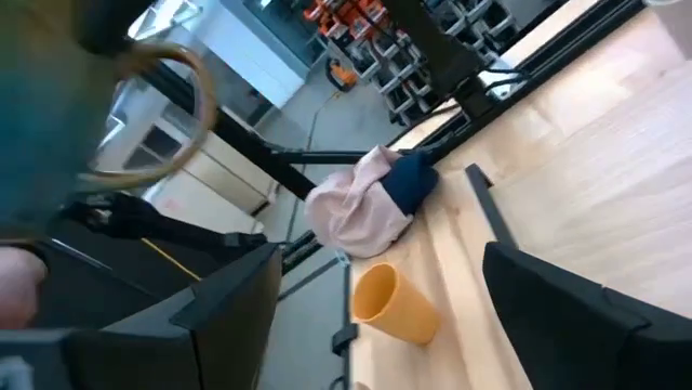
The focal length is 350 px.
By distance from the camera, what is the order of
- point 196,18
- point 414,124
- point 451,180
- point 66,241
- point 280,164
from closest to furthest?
point 451,180 < point 280,164 < point 414,124 < point 66,241 < point 196,18

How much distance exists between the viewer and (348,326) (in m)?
0.575

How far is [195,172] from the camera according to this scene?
149.89 inches

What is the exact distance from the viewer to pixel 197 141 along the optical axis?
0.181m

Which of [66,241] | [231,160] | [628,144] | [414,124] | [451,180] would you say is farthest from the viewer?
[231,160]

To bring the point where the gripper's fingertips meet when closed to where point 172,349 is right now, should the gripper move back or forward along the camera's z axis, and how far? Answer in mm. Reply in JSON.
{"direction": "back", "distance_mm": 56}

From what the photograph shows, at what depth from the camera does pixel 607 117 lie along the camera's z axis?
10.94 inches

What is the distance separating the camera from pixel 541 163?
0.300 metres

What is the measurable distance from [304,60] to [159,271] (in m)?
3.930

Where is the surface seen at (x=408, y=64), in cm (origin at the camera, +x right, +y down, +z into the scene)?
(37.9, -82.6, 215.5)

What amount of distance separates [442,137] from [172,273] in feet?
7.636

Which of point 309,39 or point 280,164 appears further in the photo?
point 309,39

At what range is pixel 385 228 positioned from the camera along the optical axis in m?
0.618

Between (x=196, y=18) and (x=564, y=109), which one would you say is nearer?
(x=564, y=109)

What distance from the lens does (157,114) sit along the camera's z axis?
4.483 meters

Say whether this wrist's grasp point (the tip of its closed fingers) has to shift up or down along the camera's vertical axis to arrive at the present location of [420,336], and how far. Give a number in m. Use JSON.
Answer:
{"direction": "down", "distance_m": 0.157}

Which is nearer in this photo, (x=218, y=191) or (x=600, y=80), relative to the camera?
(x=600, y=80)

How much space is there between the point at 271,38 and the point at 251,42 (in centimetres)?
30.4

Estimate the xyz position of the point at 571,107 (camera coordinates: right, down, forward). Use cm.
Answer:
(33.0, -13.3, 50.9)

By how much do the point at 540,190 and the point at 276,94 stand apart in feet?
18.082

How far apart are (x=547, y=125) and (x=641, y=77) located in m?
0.119

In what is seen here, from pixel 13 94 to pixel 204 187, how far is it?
3.743m

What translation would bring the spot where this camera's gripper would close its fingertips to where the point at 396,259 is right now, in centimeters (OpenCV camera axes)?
(7.4, 8.7, 49.2)

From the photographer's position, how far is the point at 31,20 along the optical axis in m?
0.141

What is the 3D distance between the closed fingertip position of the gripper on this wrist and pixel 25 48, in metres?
0.167

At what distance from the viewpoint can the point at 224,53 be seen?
5062 millimetres

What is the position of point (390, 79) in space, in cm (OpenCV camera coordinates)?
(27.8, -75.1, 221.2)
